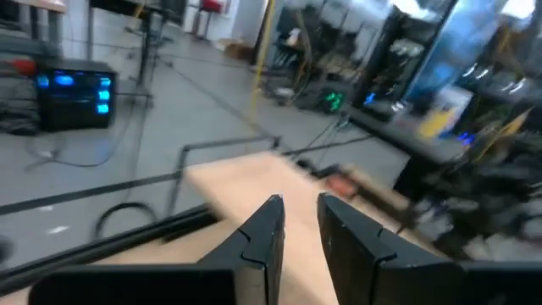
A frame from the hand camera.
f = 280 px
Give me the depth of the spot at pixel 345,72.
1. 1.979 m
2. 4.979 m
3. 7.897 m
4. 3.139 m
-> 2.
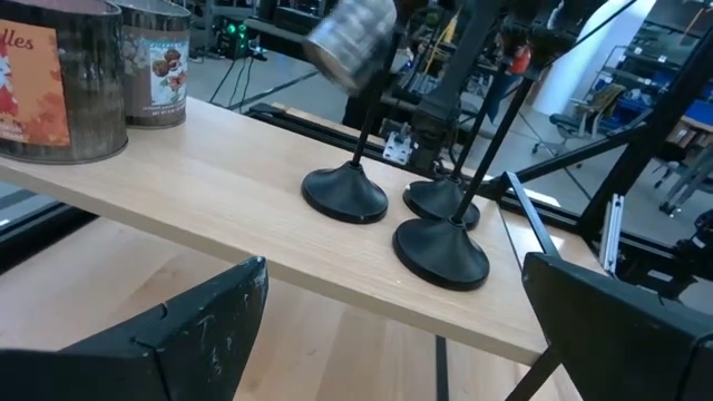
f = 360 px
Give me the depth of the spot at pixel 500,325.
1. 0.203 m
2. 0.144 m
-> 1.
